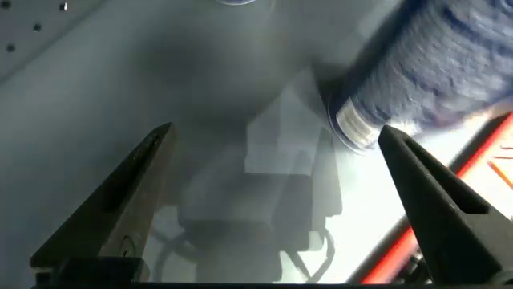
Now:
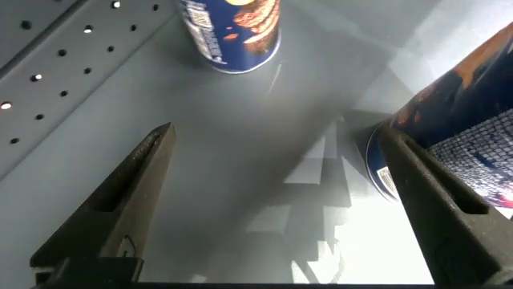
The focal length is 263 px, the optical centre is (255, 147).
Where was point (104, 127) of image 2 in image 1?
[105, 39]
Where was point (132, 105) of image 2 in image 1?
[134, 21]
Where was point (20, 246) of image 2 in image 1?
[18, 142]
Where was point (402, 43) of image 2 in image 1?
out of view
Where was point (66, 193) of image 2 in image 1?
[65, 97]
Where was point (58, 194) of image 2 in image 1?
[57, 98]
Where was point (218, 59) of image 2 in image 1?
out of view
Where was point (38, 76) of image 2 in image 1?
out of view
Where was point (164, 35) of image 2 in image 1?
out of view
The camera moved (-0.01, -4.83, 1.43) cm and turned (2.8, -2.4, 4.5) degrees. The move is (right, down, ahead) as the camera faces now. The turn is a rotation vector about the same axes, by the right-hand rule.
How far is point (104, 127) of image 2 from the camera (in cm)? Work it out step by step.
Match in image 1: (105, 39)
Lens distortion: small
With the camera's turn undone = (105, 39) rotated by (-2.8, 2.4, -4.5) degrees = (115, 67)
Shift in y = 67 - 127 = -60 px
Pixels from centre = 67 - 147 = -80 px
Depth = (focal length · move down - pixels from centre · move ahead) / shift = (263 · (-4.83) - (-80) · 1.43) / (-60) = (-1270.29 - (-114.4)) / (-60) = -1155.89 / (-60) = 19.3 cm
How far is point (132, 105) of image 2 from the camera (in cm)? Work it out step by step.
Match in image 1: (134, 21)
Lens distortion: small
With the camera's turn undone = (134, 21) rotated by (-2.8, 2.4, -4.5) degrees = (141, 48)
Shift in y = 48 - 105 = -57 px
Pixels from centre = 48 - 147 = -99 px
Depth = (focal length · move down - pixels from centre · move ahead) / shift = (263 · (-4.83) - (-99) · 1.43) / (-57) = (-1270.29 - (-141.57)) / (-57) = -1128.72 / (-57) = 19.8 cm
